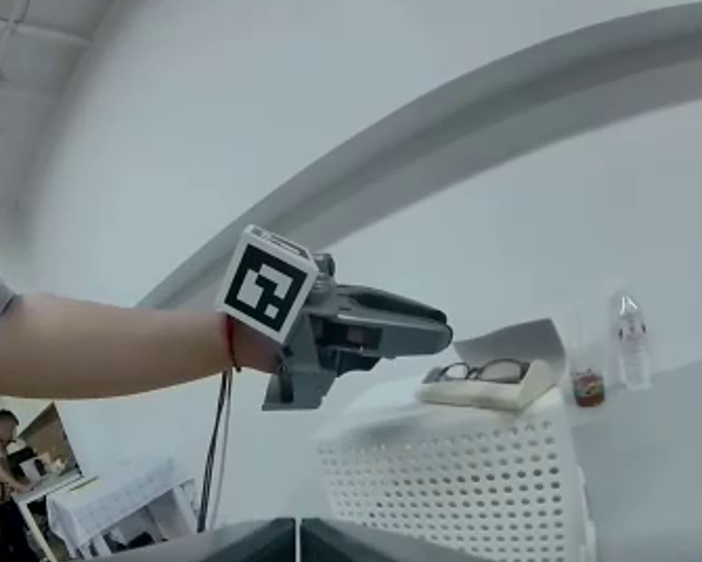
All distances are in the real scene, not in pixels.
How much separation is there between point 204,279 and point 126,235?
1.255ft

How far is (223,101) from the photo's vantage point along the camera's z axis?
2.787ft

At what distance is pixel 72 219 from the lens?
4.160 ft

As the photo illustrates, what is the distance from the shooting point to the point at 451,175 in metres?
0.768

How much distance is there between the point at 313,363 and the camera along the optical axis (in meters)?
0.258

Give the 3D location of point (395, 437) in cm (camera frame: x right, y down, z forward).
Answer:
(5.4, 17.0, 32.6)

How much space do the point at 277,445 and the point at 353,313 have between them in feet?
3.035

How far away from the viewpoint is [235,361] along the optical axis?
267mm

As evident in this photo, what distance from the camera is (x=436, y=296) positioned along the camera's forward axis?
0.785 metres

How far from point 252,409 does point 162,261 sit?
61.1 centimetres

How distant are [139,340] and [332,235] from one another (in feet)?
2.256

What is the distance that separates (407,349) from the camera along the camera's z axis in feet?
0.898

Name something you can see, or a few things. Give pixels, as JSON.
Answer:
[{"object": "glasses", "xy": [476, 372]}]

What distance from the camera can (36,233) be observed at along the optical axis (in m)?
1.515

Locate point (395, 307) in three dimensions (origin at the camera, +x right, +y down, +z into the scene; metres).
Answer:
(0.043, 0.025, 0.312)

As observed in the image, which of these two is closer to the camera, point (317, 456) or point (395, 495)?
point (395, 495)

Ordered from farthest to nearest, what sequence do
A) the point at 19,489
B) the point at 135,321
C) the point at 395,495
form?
1. the point at 19,489
2. the point at 395,495
3. the point at 135,321

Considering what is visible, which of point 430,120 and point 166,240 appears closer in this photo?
point 430,120
